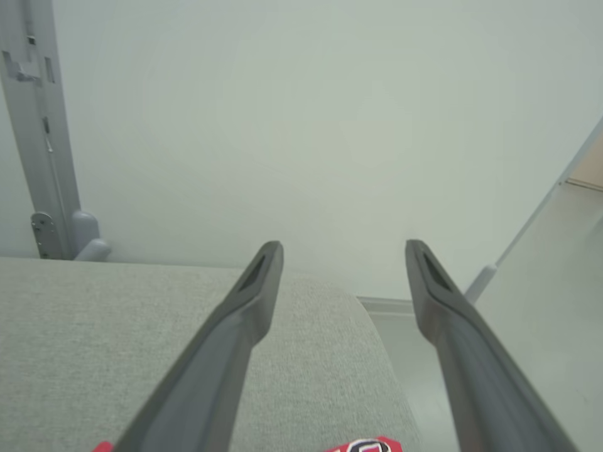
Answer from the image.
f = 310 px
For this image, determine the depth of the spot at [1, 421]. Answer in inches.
Approximately 8.3 in.
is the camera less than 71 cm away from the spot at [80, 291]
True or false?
True.
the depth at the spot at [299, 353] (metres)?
Roughly 0.317 m from the viewpoint.
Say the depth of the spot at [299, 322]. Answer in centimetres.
I'd say 34.9 cm.
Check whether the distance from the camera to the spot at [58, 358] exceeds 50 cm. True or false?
False.
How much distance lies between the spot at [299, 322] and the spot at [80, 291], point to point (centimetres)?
Around 21.6 cm, point to point.
